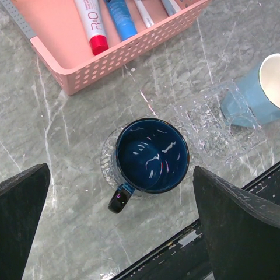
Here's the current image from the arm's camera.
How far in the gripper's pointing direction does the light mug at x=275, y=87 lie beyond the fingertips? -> About 8.9 in along the axis.
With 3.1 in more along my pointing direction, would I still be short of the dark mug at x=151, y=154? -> Yes
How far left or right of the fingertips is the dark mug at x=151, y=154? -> 1.4 in to the right or so.
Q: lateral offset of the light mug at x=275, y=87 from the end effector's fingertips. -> From here, 8.9 in to the right.
